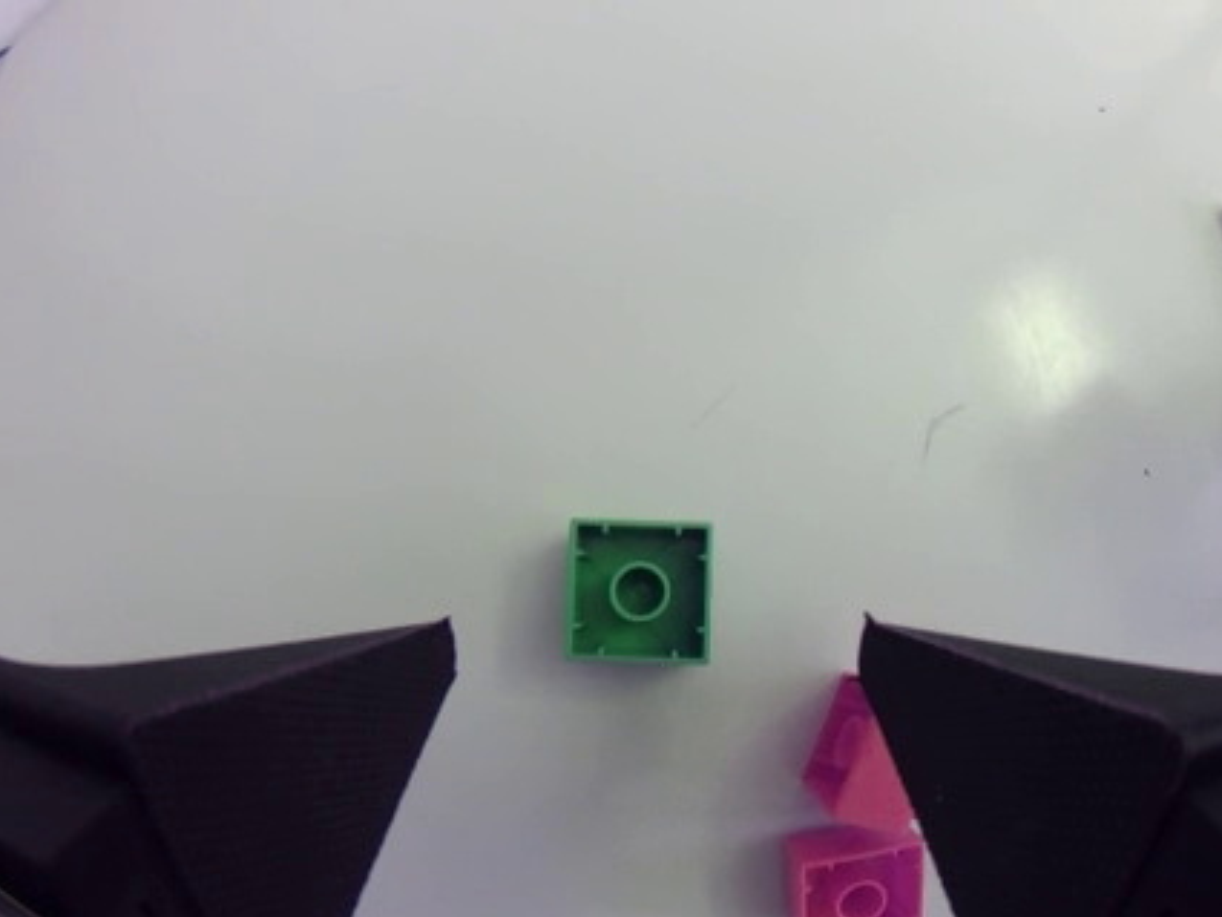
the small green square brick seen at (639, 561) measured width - 3.2 cm
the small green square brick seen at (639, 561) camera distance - 14.2 cm
